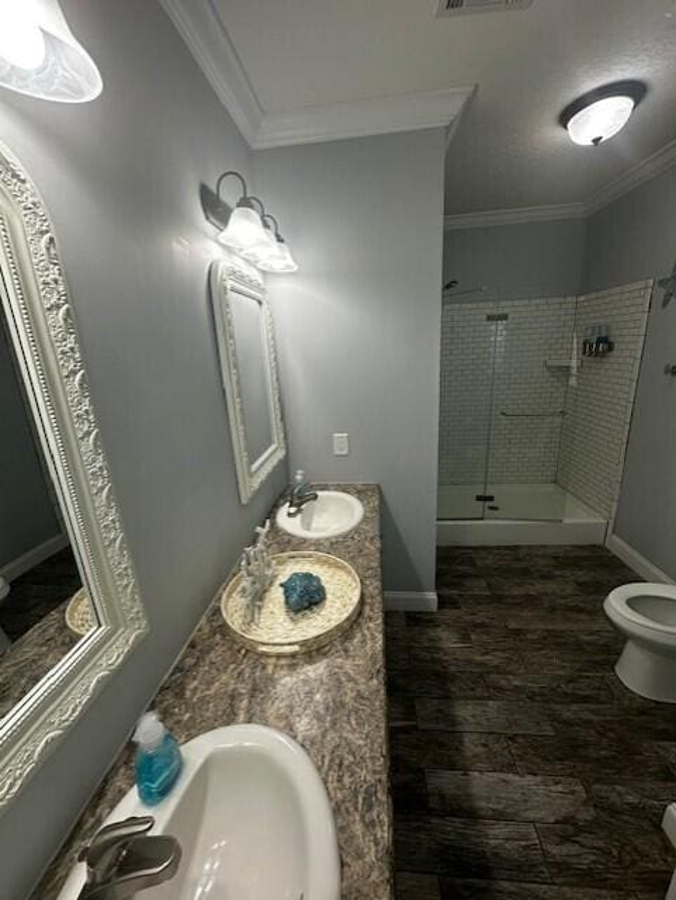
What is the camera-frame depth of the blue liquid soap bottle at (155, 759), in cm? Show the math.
Edge pixels: (150, 711), (154, 806)
True size across the view ~ 16.1 cm
Size in the image = sqrt((154 - 150)**2 + (806 - 711)**2) = 95 px
Focal length ~ 350 px
Distance from the camera = focal length * true size / size in the image = 350 * 16.1 / 95 = 59.3 cm
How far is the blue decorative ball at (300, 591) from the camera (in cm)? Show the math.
Edge pixels: (283, 600), (324, 587)
True size across the view ~ 13.0 cm
Size in the image = sqrt((324 - 283)**2 + (600 - 587)**2) = 43 px
Distance from the camera = focal length * true size / size in the image = 350 * 13.0 / 43 = 105.8 cm
